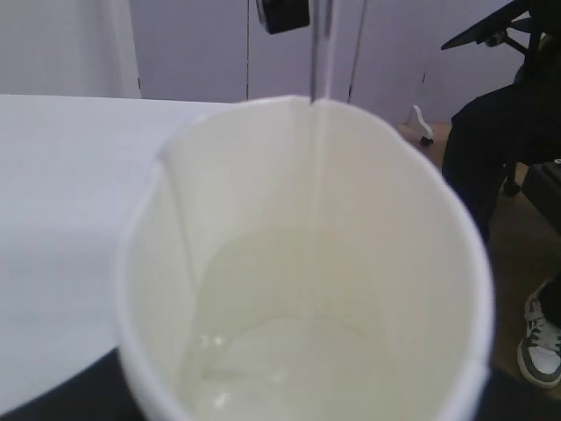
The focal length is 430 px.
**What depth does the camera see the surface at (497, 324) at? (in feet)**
3.8 feet

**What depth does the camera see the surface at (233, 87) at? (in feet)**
5.0 feet

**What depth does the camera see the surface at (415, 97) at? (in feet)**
6.2 feet

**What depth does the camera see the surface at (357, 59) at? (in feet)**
5.5 feet

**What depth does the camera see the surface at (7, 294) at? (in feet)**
0.8 feet

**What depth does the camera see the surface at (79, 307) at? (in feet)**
0.8 feet

